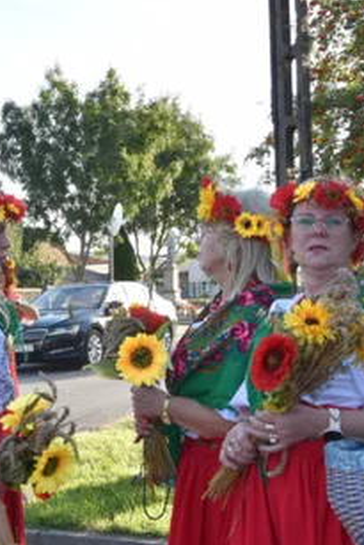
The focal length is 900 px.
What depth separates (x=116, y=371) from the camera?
10.5 feet

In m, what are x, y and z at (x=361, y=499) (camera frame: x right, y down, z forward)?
(0.46, 0.59, 2.32)

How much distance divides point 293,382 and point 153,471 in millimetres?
1157

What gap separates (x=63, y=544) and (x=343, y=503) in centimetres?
392

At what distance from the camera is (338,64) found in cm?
923

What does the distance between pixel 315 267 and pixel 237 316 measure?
443mm

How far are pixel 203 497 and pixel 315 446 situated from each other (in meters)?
0.62

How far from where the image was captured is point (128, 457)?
8139 mm

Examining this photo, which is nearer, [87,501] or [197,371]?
[197,371]

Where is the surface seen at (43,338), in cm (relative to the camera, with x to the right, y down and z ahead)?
(-269, 127, 1741)

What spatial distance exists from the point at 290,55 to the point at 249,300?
412 centimetres

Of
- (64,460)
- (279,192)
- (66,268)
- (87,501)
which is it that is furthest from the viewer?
(66,268)

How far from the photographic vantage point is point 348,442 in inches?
99.5

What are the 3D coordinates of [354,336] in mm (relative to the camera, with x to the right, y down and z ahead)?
(447, 171, 2413)

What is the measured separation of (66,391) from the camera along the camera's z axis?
14.7m

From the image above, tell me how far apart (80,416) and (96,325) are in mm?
5956

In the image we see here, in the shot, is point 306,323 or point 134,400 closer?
point 306,323

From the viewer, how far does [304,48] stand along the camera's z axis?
269 inches

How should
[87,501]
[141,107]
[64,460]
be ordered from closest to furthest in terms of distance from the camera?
1. [64,460]
2. [87,501]
3. [141,107]

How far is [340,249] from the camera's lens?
9.27ft

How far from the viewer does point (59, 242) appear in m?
31.8

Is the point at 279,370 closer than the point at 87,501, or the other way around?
the point at 279,370

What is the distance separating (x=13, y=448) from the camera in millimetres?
2384
